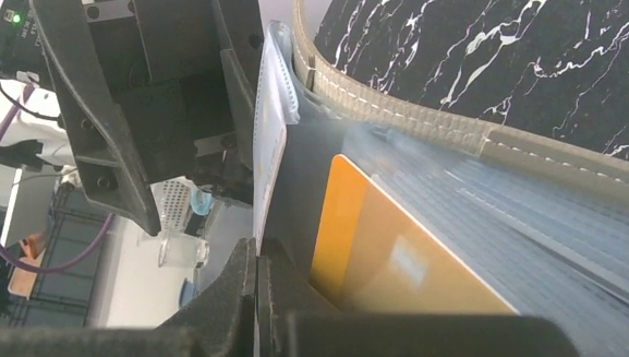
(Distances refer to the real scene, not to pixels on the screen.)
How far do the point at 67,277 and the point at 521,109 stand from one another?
263.1cm

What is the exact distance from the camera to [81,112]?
0.210 metres

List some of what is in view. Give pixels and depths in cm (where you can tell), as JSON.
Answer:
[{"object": "orange-brown card", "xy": [386, 258], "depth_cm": 9.4}, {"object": "sleeve", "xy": [269, 159]}]

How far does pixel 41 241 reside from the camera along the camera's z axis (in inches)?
99.54

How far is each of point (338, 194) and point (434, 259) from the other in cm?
2.7

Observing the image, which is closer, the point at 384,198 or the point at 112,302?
the point at 384,198

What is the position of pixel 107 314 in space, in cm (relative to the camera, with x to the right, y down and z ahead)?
(-109.9, 72.3, 238.7)

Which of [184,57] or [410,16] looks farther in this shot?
[410,16]

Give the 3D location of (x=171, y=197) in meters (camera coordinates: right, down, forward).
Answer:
(-0.362, 0.047, 1.164)

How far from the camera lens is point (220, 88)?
0.833 feet

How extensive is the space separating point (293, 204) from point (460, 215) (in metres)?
0.042

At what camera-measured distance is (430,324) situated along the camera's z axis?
0.035 meters

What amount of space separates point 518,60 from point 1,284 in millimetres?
2908

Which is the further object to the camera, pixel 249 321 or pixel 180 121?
pixel 180 121

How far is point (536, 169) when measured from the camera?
0.330 feet

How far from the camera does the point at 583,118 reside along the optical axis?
284 mm

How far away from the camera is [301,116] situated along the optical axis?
110 mm

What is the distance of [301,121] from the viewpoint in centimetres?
10.8
